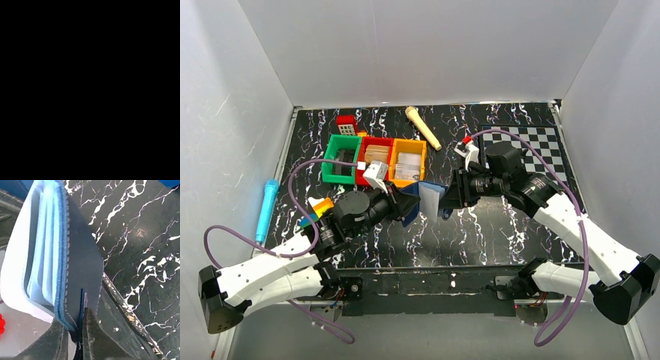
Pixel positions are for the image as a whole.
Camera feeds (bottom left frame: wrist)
Query: Does pixel [112, 330] appear deeper in the image than pixel [179, 355]?
Result: yes
Query: Checking: how far is pixel [52, 191] from my camera right now? (Unit: centimeters) Digits only.
Result: 12.2
Query: Which one is deeper in the image, pixel [129, 315] or pixel [19, 329]?
Result: pixel [19, 329]
Query: What is the Euclidean distance between pixel [17, 272] and pixel [19, 329]? (Unit: centimeters) Digits only.
Result: 50.3
Query: If I'm looking through this camera, how far away is pixel [17, 272]? (Unit: centimeters) Digits only.
Result: 12.4
Query: Distance of pixel [129, 315] relative to pixel [112, 330]? (Unit: centimeters) Digits only.
Result: 4.4
Query: What's the straight distance from pixel [33, 194] over to pixel [52, 191]? (Unit: centimeters) Digits only.
Result: 0.9
Query: Depth estimate for pixel [33, 194], please. (Unit: centimeters) Digits only.
Result: 12.2
